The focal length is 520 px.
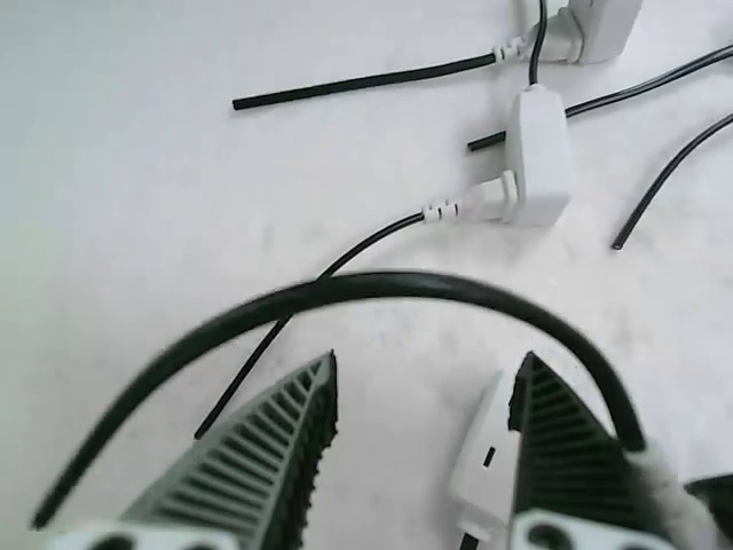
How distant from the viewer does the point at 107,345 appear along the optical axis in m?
0.202

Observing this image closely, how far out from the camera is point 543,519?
0.070 m

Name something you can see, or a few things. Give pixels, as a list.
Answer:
- cord [379,288]

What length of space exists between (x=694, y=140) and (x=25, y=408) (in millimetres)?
272

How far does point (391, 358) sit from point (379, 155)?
0.081 meters

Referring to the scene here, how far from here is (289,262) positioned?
202 millimetres

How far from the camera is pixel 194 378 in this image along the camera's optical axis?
0.195m

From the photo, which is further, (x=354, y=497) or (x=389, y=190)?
(x=389, y=190)

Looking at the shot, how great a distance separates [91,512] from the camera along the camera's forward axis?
0.609ft

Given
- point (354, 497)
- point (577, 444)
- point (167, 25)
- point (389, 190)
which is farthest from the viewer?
point (167, 25)

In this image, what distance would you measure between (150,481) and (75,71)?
0.178 meters

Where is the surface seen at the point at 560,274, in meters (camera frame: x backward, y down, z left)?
(-0.192, 0.002, -0.076)

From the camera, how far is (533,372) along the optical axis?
0.107m

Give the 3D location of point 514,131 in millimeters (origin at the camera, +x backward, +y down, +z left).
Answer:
(-184, -48, -56)

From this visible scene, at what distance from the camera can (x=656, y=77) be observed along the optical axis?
20.7cm

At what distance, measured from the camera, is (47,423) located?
19.7 centimetres

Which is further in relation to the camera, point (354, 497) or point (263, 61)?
point (263, 61)

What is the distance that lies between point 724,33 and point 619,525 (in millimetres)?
224
